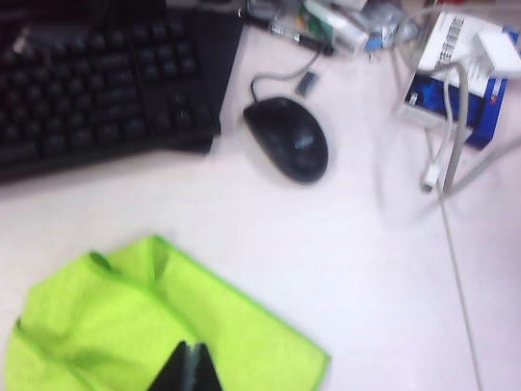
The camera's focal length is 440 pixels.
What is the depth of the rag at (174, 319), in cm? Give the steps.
True span: about 20.4 cm
Endpoints: (17, 319), (280, 319)
Span in the image = 280 - 17 = 263 px
Distance = focal length * true span / span in the image = 440 * 20.4 / 263 = 34.1 cm
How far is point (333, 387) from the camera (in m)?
0.340
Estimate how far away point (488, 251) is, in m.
0.406
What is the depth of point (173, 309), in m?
0.342
